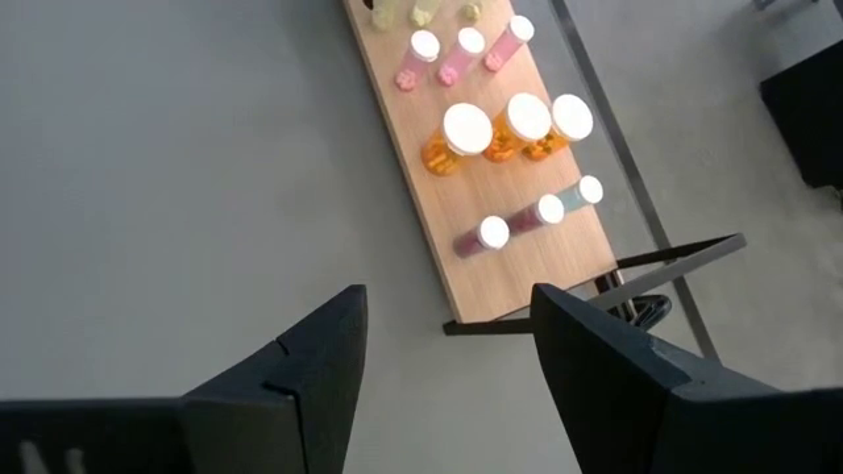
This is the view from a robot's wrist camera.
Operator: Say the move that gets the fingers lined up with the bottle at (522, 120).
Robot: The offset is 8.1 centimeters right and 2.1 centimeters up.
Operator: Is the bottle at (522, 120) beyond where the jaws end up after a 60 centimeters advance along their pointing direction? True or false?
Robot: False
